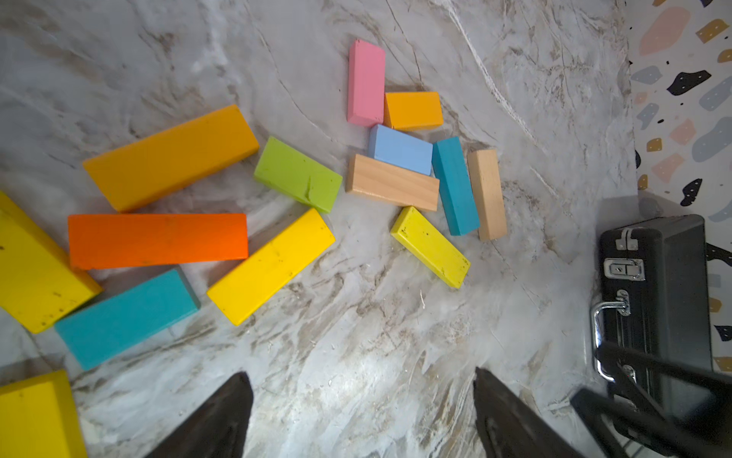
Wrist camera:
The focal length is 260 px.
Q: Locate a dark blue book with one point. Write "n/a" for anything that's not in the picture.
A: n/a
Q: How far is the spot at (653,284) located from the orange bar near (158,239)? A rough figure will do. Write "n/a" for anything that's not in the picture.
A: roughly 53 centimetres
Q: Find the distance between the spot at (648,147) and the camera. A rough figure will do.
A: roughly 46 centimetres
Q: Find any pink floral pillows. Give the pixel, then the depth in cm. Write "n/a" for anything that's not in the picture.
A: n/a
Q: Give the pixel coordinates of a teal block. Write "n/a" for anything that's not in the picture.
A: (127,317)
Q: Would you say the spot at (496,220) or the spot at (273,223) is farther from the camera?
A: the spot at (496,220)
